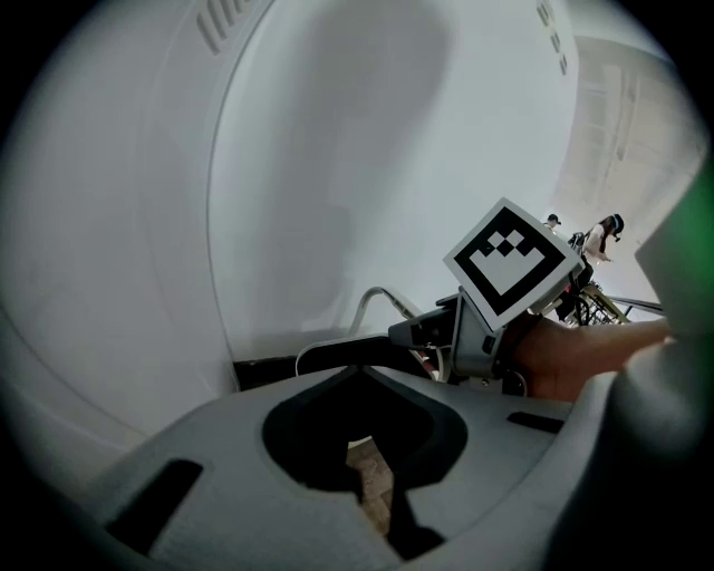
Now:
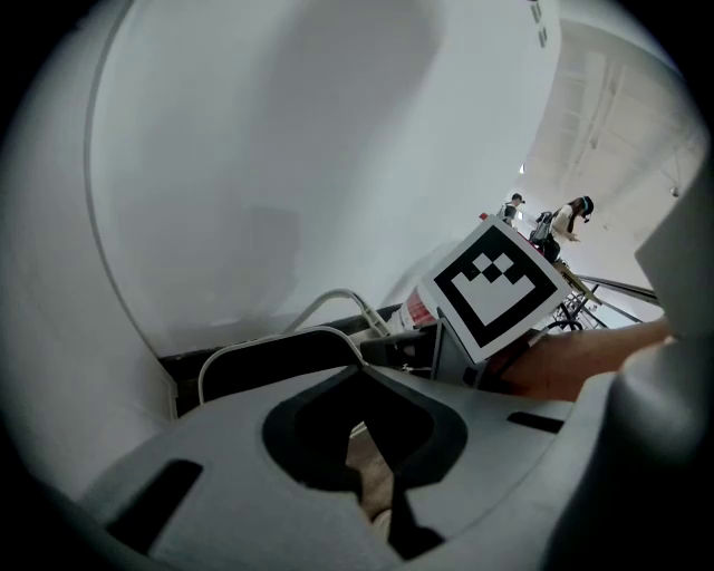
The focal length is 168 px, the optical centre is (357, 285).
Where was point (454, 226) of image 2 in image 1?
hidden
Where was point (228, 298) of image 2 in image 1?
[316, 315]
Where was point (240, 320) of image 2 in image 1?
[318, 334]
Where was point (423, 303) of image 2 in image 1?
hidden
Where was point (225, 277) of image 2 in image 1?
[321, 298]
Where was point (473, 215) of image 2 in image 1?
hidden
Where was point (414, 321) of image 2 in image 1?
hidden
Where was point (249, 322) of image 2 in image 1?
[324, 336]
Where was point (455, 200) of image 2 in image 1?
hidden
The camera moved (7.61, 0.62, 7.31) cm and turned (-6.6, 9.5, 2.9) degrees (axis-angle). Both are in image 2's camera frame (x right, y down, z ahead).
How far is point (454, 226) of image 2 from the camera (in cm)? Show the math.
Same point in image 1: hidden, so can't triangulate
Depth ~ 48.9 cm
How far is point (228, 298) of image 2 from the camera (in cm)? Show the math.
Same point in image 1: (316, 315)
Lens distortion: too large to triangulate
Depth ~ 22.7 cm
